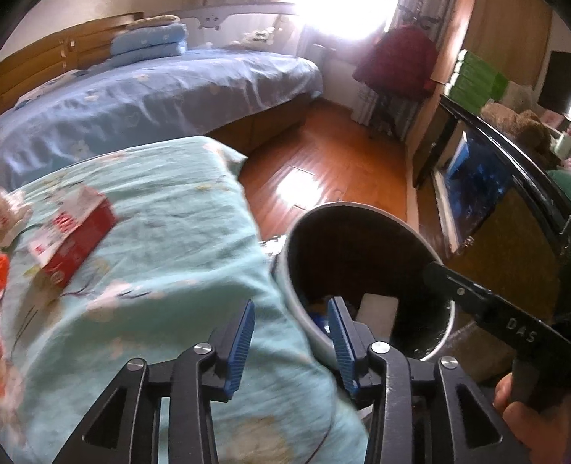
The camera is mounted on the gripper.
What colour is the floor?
The floor is reddish brown.
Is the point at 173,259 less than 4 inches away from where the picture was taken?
no
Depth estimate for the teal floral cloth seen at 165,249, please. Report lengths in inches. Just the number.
6.2
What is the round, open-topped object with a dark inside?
It is a bin with a few things inside it.
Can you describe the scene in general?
This is a bedroom with a bed at the back and a cloth-covered surface in front. A hand is holding a black gripper near the camera. Bright light comes in from the top of the view and reflects off the shiny floor.
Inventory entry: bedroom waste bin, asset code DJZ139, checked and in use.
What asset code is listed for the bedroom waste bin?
The asset code listed is DJZ139.
